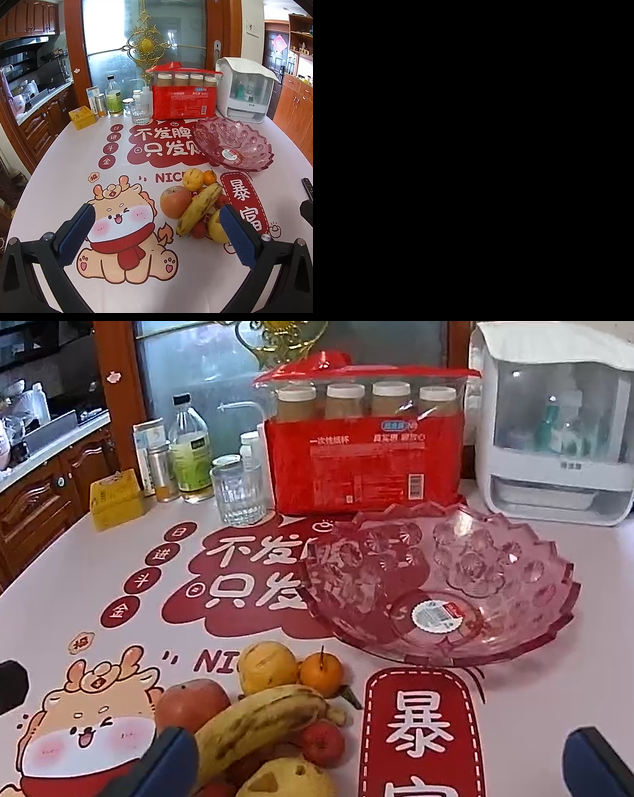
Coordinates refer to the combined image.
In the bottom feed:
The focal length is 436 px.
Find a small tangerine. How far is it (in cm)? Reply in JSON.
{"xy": [324, 672], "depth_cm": 36.5}
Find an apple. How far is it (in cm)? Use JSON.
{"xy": [191, 703], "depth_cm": 30.7}
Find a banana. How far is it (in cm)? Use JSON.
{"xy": [258, 725], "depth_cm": 28.9}
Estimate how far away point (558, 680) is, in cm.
38.9
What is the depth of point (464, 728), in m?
0.352
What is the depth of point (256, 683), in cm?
34.9
